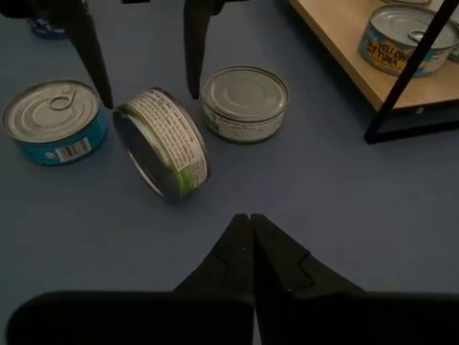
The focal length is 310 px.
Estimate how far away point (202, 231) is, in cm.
25.1
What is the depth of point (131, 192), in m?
0.271
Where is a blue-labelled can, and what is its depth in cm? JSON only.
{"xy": [54, 121], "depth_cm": 28.0}
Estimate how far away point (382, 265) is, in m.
0.237
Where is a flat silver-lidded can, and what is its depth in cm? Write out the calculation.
Location: (245, 101)
Endpoints: (202, 104), (287, 104)
Span in the image = 287 - 202 = 85 px
Real span ≈ 8.2 cm
Distance from the camera = focal length * real span / span in the image = 310 * 8.2 / 85 = 29.9 cm
